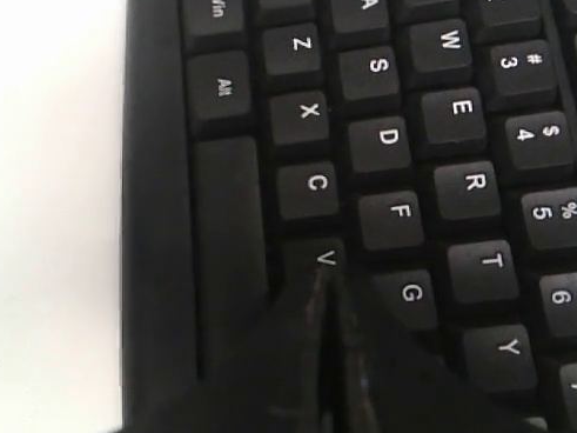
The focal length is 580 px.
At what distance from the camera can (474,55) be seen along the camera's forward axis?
0.472 feet

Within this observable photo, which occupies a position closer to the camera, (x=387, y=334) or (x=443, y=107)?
(x=387, y=334)

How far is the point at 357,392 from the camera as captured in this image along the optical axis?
0.07m

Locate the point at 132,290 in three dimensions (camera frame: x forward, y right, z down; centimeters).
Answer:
(14.8, -3.8, 1.8)

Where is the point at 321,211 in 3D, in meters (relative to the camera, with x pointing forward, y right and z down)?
(0.139, 0.008, -0.001)

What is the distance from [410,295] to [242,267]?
0.131ft

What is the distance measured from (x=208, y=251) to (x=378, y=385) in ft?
0.26

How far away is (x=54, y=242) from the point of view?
0.543 ft

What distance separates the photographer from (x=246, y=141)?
0.14 meters

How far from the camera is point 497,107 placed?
13.9 cm

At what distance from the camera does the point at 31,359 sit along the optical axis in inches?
6.29

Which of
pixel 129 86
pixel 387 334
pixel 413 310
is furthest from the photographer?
pixel 129 86

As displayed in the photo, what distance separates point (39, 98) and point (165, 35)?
45 mm

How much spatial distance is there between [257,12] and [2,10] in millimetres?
86

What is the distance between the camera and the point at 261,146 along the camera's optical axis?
0.480ft

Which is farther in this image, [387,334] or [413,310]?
[413,310]

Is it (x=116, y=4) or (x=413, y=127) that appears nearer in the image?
(x=413, y=127)

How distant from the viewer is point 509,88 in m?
0.14

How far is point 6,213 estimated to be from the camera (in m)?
0.17

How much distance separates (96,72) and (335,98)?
7.5cm

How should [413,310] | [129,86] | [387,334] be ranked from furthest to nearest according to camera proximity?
[129,86]
[413,310]
[387,334]

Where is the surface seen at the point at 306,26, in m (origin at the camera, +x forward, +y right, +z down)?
(0.149, 0.005, -0.050)
